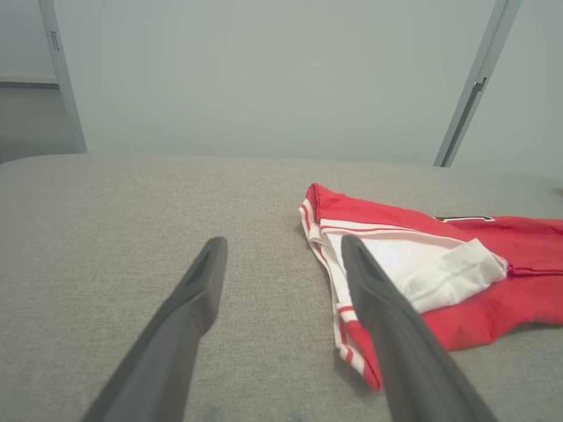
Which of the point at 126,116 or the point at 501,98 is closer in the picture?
the point at 126,116

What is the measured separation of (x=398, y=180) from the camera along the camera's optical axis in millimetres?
419

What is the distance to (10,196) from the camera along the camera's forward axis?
301mm

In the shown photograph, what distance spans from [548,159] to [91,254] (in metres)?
1.23

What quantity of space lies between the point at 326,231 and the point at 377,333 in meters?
0.17

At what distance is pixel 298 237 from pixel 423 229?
0.12 meters

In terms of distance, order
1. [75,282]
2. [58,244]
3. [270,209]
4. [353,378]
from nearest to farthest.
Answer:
[353,378] → [75,282] → [58,244] → [270,209]

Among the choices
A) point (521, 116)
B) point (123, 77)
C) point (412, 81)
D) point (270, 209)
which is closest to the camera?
point (270, 209)

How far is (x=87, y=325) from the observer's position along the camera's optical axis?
0.18 meters

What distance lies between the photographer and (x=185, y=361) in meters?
0.07

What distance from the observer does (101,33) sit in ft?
1.95

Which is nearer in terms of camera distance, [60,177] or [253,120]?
[60,177]

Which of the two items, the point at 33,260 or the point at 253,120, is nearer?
the point at 33,260

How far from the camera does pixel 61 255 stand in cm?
23.0

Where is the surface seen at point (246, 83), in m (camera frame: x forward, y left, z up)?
(0.680, 0.082, 0.295)

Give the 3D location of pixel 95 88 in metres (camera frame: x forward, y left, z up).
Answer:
(0.649, 0.413, 0.272)

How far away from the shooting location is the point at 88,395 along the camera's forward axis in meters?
0.15

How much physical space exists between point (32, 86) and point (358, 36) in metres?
2.58

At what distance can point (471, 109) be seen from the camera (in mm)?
777

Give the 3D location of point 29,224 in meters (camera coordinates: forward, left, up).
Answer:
(0.261, 0.231, -0.013)

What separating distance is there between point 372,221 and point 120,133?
0.68 metres

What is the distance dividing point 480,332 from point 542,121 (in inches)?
37.46

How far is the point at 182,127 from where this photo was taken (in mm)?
715
